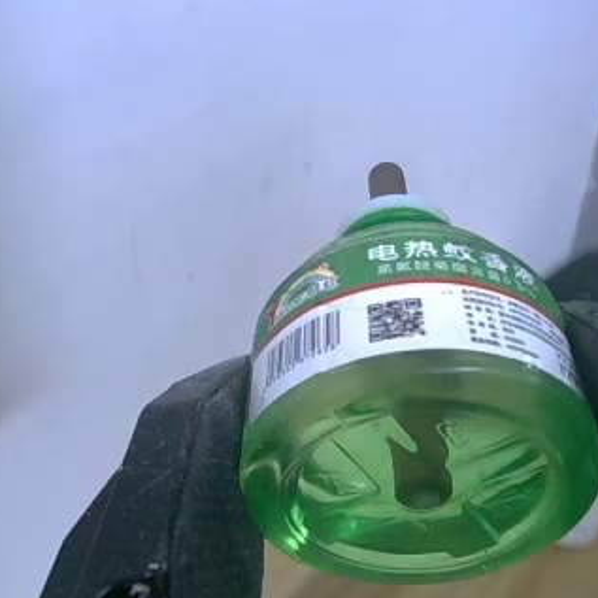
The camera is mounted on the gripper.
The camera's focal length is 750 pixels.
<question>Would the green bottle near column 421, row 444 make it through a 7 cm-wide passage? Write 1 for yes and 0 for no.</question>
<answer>1</answer>
